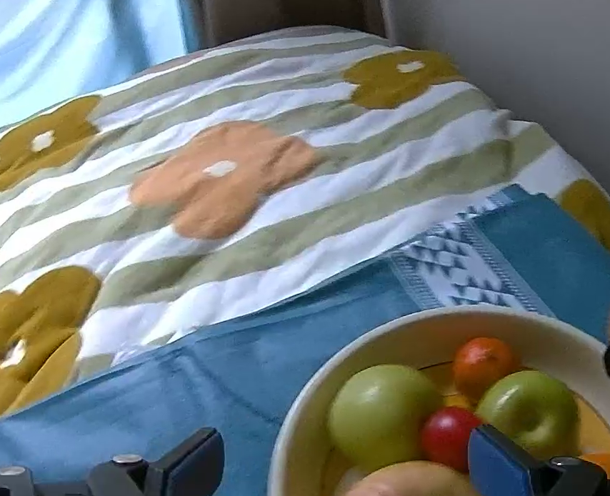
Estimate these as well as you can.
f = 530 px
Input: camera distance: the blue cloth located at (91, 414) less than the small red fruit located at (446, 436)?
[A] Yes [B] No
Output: B
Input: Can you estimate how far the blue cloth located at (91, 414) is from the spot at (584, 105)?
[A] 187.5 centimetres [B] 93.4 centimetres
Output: B
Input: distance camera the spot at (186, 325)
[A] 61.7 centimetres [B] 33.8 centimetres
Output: A
